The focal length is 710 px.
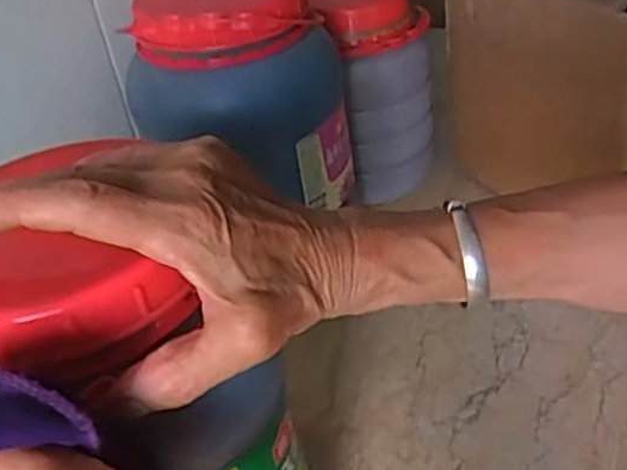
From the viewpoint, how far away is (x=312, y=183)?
0.580m

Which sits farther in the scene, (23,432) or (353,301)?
(353,301)

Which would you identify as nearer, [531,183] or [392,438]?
[392,438]

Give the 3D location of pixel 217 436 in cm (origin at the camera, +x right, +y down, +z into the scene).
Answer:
(-4.0, 8.5, 32.0)

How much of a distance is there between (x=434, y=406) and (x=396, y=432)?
1.43 inches

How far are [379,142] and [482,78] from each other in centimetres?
11.8

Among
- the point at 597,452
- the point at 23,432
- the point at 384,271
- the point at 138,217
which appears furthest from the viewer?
the point at 597,452

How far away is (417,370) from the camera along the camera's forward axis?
57.5 cm

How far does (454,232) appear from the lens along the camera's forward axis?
1.027 ft

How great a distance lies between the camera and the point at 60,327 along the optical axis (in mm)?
274

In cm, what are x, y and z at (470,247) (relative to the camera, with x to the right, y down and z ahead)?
(7.0, 0.5, 31.2)

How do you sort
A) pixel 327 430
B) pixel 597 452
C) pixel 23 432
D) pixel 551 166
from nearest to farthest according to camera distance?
pixel 23 432 → pixel 597 452 → pixel 327 430 → pixel 551 166

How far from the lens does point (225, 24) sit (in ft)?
1.623

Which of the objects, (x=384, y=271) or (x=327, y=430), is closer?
(x=384, y=271)

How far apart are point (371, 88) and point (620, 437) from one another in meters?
0.360

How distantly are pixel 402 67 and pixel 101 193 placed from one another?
1.513ft

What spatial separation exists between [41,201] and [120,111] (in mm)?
372

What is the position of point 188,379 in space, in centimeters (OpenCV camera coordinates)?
(-4.4, 5.1, 26.7)

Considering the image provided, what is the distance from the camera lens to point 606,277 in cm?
31.2

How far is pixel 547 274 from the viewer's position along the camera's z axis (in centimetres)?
31.3

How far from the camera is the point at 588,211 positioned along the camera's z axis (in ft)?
1.012

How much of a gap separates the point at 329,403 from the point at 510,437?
136 mm

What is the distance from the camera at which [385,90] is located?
2.169 ft
